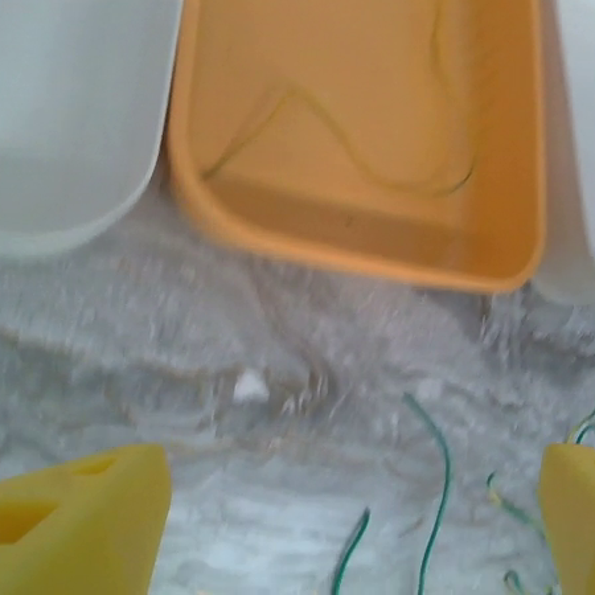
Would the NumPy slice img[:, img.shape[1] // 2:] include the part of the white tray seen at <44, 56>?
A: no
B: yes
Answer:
A
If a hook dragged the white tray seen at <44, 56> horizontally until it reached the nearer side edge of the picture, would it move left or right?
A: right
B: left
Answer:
B
